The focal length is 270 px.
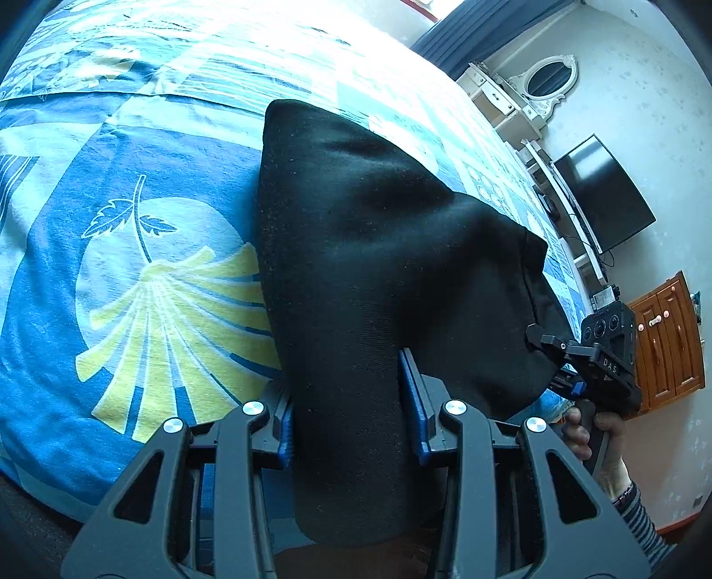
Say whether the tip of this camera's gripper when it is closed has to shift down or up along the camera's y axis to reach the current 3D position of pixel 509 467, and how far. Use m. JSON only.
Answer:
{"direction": "down", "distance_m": 0.019}

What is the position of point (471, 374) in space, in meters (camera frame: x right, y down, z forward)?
(0.075, 0.056, 0.160)

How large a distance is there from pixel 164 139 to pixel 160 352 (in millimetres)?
153

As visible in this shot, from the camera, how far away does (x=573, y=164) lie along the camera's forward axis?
1.427m

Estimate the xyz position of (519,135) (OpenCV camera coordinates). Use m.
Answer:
(1.447, -1.342, 1.820)

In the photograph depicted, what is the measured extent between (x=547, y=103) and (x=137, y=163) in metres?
3.039

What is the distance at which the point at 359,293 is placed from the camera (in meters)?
0.106

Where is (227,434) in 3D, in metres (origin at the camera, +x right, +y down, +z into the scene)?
(-0.035, 0.040, 0.061)

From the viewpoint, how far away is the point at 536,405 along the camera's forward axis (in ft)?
0.881

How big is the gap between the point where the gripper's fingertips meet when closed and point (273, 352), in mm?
42

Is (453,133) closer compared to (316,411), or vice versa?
(316,411)

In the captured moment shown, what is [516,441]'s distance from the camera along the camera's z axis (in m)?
0.062

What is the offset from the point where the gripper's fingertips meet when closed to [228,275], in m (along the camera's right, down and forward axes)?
(-0.068, -0.042, 0.006)

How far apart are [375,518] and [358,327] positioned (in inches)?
2.76

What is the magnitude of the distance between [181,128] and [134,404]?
0.632 ft

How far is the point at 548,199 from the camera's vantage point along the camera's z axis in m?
1.592

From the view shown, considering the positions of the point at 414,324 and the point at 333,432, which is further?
the point at 414,324

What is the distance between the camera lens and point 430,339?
0.475 ft

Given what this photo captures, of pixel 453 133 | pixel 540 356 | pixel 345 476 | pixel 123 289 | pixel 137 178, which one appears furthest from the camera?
pixel 453 133

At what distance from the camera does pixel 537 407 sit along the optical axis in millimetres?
269

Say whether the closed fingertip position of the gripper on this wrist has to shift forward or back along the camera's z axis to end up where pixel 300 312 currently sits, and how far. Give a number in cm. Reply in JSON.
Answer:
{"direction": "back", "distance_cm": 3.4}

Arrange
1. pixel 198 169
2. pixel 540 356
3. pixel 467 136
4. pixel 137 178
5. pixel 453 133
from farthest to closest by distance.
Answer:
pixel 467 136 > pixel 453 133 > pixel 540 356 > pixel 198 169 > pixel 137 178

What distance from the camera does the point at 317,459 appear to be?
0.077 metres

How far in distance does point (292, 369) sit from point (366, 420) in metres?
0.030

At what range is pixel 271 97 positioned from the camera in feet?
0.740

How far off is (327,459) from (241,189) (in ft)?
0.536

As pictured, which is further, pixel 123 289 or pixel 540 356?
pixel 540 356
